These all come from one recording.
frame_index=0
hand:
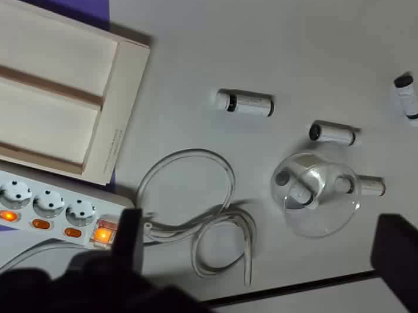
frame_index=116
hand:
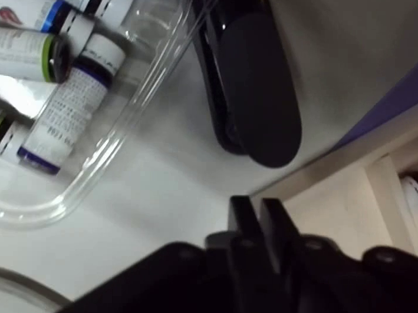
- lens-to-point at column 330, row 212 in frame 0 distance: 27.8 inches.
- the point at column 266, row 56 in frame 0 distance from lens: 23.9 inches.
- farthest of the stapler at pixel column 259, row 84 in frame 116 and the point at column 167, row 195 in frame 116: The point at column 167, row 195 in frame 116.
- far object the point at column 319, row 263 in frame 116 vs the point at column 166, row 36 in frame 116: The point at column 166, row 36 in frame 116.
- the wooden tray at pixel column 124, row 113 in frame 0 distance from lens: 22.2 inches.
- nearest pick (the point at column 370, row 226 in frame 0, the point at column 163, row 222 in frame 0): The point at column 163, row 222 in frame 0.
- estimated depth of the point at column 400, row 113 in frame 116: 12.0 inches.
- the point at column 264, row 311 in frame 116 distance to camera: 3.6 inches.
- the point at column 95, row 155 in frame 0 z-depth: 22.4 inches.
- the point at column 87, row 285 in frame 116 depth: 11.6 inches.
